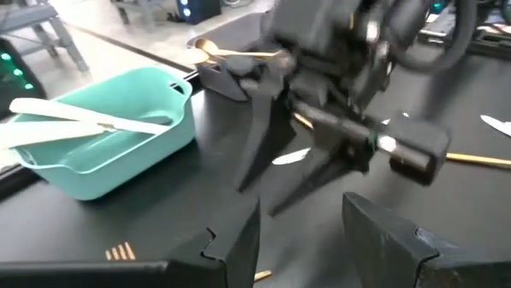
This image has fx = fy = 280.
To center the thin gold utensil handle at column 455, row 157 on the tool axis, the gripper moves 23 centimeters right and 7 centimeters down.
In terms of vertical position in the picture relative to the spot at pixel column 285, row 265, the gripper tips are further up.
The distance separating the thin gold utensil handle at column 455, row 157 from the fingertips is 34 centimeters.
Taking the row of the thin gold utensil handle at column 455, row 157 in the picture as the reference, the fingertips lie below it.
